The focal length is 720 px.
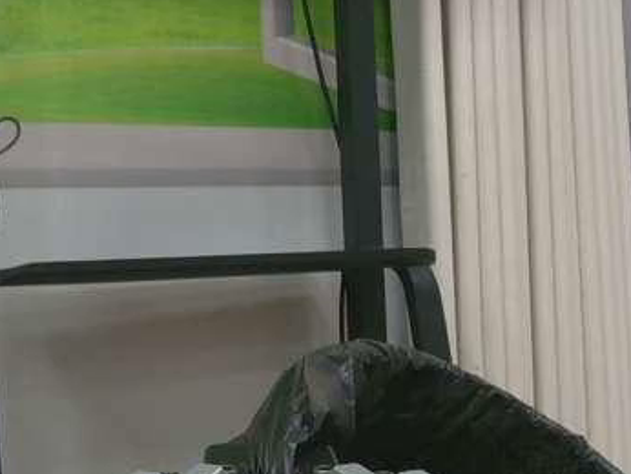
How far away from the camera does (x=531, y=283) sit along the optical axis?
1.096 meters

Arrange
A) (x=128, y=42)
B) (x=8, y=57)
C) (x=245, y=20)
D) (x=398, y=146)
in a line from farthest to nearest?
(x=398, y=146) → (x=245, y=20) → (x=128, y=42) → (x=8, y=57)

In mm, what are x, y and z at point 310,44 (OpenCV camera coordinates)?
(-10, -288, 1115)

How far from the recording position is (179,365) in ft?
3.252

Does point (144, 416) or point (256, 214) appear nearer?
point (144, 416)

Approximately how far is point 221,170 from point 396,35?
1.083 feet

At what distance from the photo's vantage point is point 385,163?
115.7 centimetres

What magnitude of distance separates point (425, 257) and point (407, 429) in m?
0.552

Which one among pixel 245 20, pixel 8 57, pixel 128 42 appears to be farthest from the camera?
pixel 245 20

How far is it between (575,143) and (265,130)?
463 millimetres

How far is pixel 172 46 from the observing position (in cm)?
101.5

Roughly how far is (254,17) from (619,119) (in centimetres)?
57.7

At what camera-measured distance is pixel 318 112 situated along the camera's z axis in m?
1.114

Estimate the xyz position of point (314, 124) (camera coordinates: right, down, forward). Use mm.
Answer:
(-4, -167, 1111)

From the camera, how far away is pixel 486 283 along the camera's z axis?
104.5 cm

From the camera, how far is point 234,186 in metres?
1.046

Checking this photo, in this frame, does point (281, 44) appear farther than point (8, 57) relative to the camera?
Yes

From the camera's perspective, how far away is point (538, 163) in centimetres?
110.4

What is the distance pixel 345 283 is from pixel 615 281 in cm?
43.4

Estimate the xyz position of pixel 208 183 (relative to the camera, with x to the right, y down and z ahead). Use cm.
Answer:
(-15.4, -7.6, 102.8)

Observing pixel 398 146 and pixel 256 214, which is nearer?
pixel 256 214

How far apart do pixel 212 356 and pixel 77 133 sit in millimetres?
360

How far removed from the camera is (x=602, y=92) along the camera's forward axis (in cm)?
116.2
